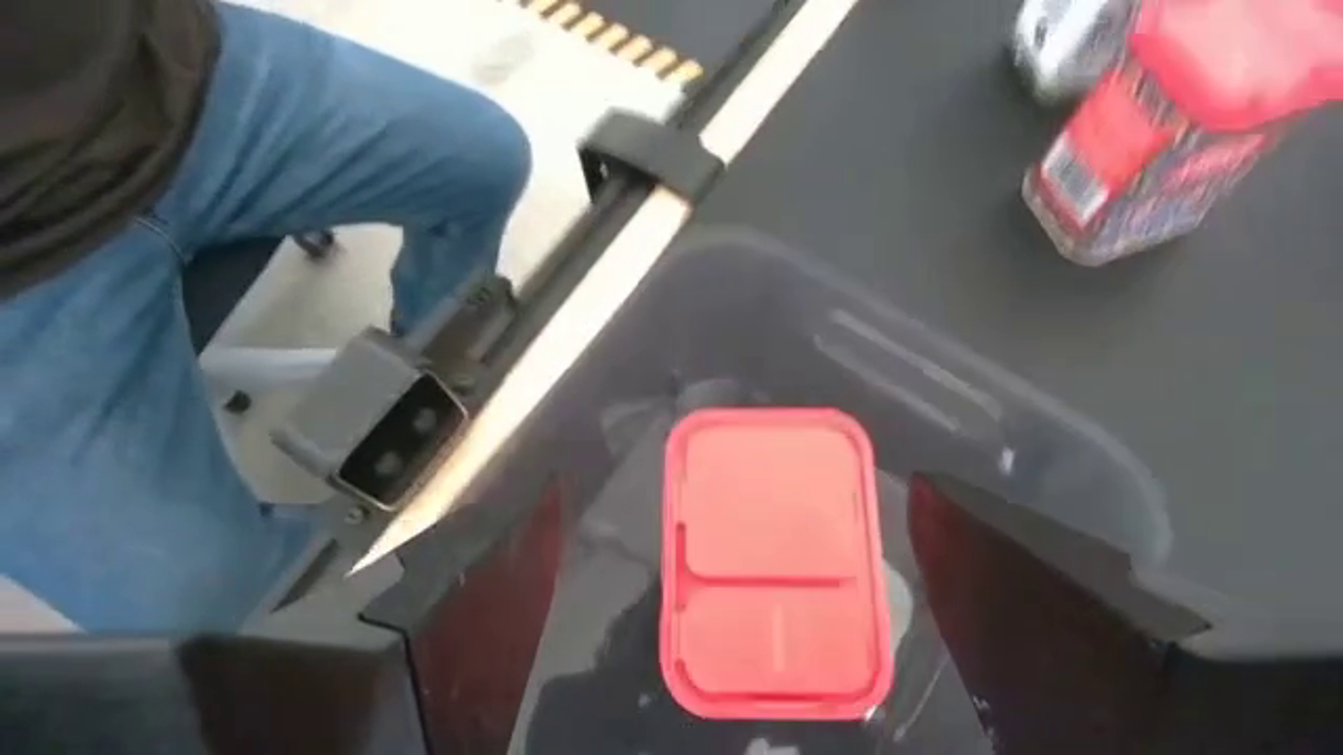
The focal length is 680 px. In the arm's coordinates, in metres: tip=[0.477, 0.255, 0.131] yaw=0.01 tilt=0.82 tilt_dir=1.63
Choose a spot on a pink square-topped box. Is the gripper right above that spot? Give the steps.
Pink square-topped box: pixel (775, 565)
Where the gripper would land: (730, 551)
Error right in the picture: about 0.009 m
Error up in the picture: about -0.003 m
Picture right, in the arm's axes = (cos(yaw), sin(yaw)) = (cos(0.01), sin(0.01)) = (1.000, 0.010)
Picture up, in the arm's axes = (-sin(yaw), cos(yaw)) = (-0.010, 1.000)
Move = error right * picture right + error up * picture up = 0.009 * (1.000, 0.010) + (-0.003) * (-0.010, 1.000) = (0.009, -0.003) m
Target = tip + move = (0.477, 0.255) + (0.009, -0.003) = (0.486, 0.252) m
Distance to move = sqrt(0.009^2 + (-0.003)^2) = 0.009 m
Lined up (within 0.02 m)? 0.009 < 0.02, so yes
